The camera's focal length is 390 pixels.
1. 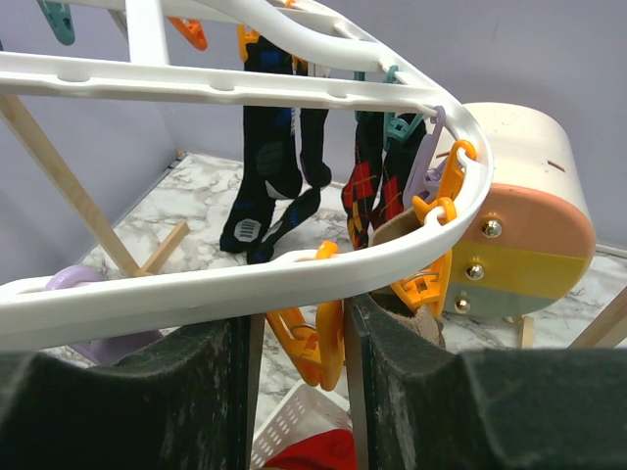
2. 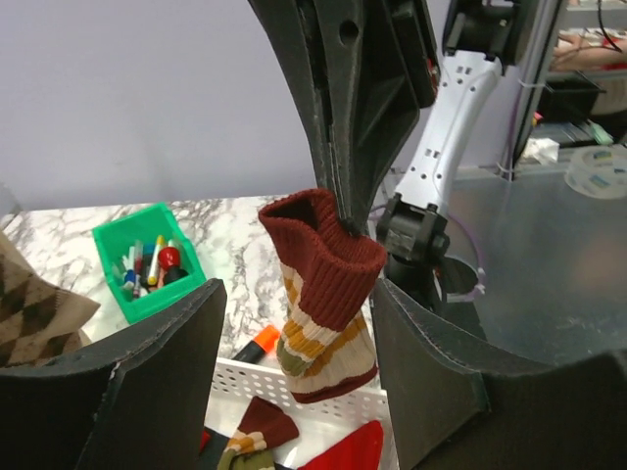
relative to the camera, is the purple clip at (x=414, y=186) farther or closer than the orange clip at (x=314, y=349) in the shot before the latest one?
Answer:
farther
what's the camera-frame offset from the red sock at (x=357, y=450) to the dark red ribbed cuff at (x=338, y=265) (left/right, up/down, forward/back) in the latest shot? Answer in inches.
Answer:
left by 1.3, up by 8.1, back by 9.2
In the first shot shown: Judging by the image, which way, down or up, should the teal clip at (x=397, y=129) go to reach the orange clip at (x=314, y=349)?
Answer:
down
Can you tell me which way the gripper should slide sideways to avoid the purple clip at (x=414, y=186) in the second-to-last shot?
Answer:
left
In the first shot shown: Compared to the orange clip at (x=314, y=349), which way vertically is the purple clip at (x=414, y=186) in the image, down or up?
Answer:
up
